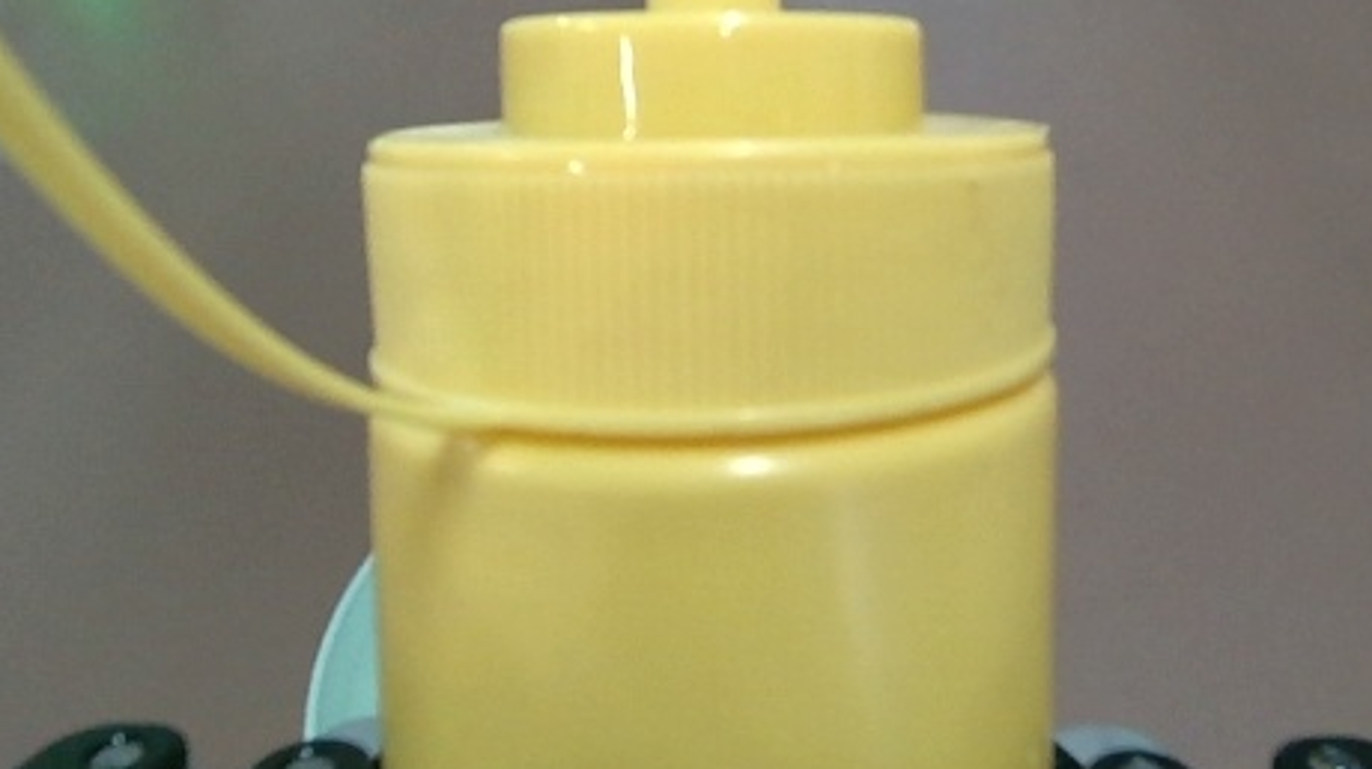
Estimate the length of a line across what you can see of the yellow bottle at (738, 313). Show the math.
Real size ~ 5.4 cm
Opposite edges: (375, 318), (1049, 310)
Apparent size = sqrt((1049 - 375)**2 + (318 - 310)**2) = 674 px
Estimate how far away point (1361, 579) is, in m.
0.40
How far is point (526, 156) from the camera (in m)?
0.08
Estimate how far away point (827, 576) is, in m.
0.08
